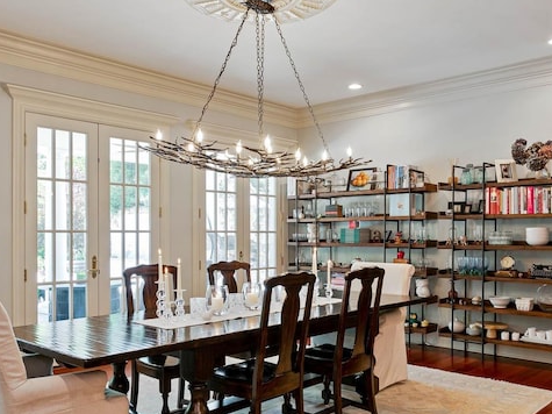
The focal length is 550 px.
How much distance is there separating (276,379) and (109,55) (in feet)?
11.2

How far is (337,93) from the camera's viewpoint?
20.9 ft

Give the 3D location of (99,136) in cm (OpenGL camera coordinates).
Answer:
(-165, 66, -518)

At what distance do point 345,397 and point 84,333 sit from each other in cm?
205

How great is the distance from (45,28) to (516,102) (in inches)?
169

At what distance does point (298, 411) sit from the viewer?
122 inches

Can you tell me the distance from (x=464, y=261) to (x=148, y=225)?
3.16m

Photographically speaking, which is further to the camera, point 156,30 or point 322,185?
point 322,185

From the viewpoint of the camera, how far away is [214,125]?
627 centimetres

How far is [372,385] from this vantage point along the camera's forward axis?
3.56 m

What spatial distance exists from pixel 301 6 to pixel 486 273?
10.5 feet

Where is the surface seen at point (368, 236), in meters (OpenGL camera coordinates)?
(1.05, -0.34, -6.27)

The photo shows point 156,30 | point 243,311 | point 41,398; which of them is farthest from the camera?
point 156,30

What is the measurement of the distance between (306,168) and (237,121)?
2.89 metres

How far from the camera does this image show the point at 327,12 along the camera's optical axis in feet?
13.3

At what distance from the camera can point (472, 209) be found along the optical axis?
5.53 m

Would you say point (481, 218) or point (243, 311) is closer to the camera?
point (243, 311)

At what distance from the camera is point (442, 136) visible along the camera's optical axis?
19.5 feet

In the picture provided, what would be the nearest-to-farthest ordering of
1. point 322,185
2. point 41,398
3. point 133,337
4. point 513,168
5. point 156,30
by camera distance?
1. point 41,398
2. point 133,337
3. point 156,30
4. point 513,168
5. point 322,185

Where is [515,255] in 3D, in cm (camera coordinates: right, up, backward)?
(232, -47, -539)

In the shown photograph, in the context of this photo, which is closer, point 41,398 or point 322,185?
point 41,398

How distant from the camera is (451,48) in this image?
4.84 m

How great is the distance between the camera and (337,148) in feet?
22.4
